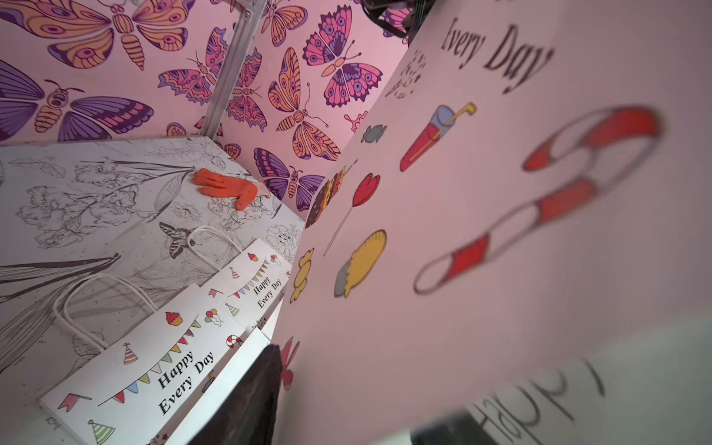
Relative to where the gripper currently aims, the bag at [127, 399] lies 26.9 cm left and 24.1 cm down.
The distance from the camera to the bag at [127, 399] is 31.1 cm.
